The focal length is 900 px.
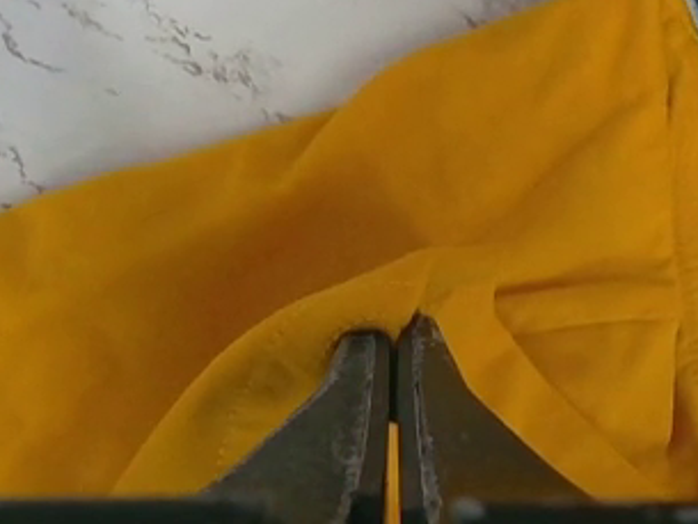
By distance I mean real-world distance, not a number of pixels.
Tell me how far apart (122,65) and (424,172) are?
0.244ft

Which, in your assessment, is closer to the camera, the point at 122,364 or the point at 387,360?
the point at 387,360

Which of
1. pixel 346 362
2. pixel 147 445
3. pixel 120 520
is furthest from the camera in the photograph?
pixel 147 445

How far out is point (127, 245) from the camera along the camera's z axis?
20.3cm

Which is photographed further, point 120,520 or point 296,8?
point 296,8

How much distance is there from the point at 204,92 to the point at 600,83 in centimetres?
9.6

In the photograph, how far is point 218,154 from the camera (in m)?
0.208

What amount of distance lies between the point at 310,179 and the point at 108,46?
0.182 ft

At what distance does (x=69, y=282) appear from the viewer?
0.201 m

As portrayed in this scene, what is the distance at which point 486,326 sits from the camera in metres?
0.207

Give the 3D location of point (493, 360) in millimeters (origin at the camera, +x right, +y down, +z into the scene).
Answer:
(34, 23, 208)

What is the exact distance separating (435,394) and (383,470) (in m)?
0.020

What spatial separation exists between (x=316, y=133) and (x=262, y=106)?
1.6 centimetres

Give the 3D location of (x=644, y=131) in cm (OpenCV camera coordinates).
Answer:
(7.3, -3.2, 21.6)

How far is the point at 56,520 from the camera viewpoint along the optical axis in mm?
36

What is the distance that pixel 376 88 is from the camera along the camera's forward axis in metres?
0.210

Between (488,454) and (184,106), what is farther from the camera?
(184,106)

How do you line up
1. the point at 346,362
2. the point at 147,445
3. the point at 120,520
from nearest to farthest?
the point at 120,520
the point at 346,362
the point at 147,445

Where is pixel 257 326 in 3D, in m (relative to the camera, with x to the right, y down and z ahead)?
(-0.019, 0.013, 0.191)

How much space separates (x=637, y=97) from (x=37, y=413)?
0.519ft

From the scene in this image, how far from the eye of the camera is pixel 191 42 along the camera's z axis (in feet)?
0.689

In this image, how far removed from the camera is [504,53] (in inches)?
8.41

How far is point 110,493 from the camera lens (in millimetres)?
201
